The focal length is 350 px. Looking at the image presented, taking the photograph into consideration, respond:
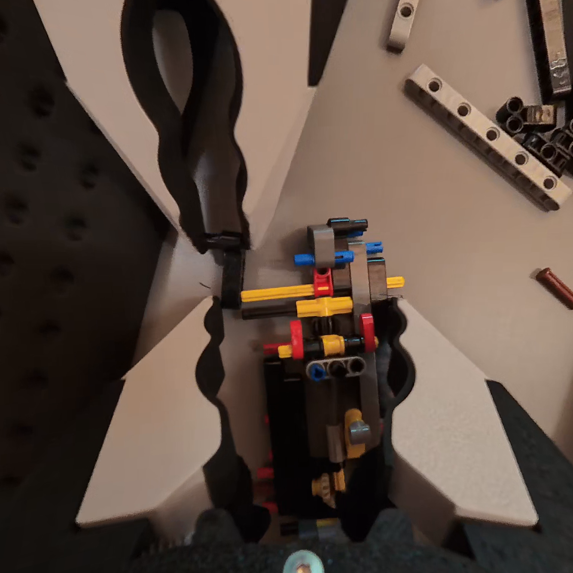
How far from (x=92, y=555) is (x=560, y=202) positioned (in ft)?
0.639

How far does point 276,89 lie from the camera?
0.347ft

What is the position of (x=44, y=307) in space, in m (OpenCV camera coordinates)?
(-0.096, 0.010, 0.146)

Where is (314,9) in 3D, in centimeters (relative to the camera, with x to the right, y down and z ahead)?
(0.7, -6.6, 9.5)

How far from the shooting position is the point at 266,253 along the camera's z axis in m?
0.163

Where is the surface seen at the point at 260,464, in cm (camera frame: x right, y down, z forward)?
(-1.2, 8.4, 15.2)

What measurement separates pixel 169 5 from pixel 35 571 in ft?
0.602

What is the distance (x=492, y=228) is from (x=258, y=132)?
11.2 cm

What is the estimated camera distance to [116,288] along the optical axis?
0.149m

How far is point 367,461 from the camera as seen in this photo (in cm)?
13.6

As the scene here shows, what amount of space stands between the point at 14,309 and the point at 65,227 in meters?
0.039

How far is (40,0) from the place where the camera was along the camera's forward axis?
0.322ft

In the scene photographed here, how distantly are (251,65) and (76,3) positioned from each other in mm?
42

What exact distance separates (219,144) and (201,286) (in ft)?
0.209

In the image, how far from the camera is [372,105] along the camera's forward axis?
167mm

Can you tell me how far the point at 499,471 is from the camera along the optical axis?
0.060 m

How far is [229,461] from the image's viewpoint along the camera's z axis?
0.073 metres

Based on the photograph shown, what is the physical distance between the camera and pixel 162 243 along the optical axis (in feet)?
0.535
